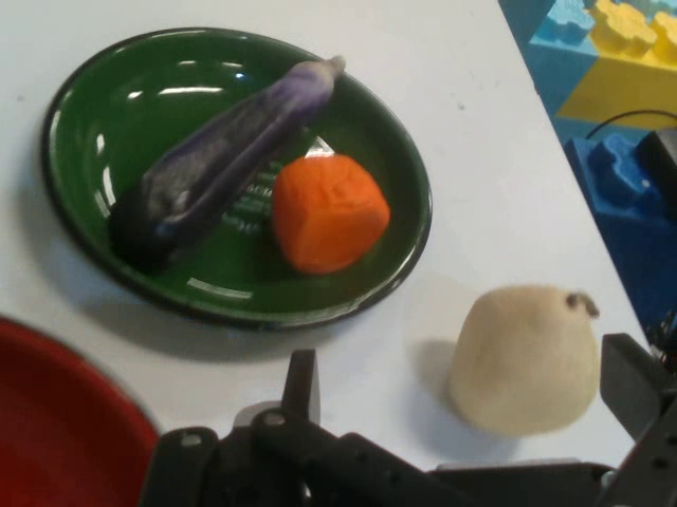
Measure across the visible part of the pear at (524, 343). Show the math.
Physical span ≈ 7.6 cm
Edge pixels: (524, 286), (524, 434)
Apparent span = 434 − 286 = 148 px
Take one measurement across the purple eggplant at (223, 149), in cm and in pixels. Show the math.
Physical span ≈ 4.3 cm
Edge pixels: (202, 126), (252, 181)
Apparent span = √((252 − 202)² + (181 − 126)²) = 74 px
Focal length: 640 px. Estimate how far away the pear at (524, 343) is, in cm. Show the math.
Depth = focal length × physical span ÷ apparent span = 640 × 7.6 ÷ 148 = 32.9 cm
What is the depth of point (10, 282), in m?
0.313
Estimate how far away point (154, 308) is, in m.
0.330
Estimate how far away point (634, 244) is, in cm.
98.5
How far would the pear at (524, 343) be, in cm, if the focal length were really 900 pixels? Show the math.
Depth = focal length × physical span ÷ apparent span = 900 × 7.6 ÷ 148 = 46.2 cm
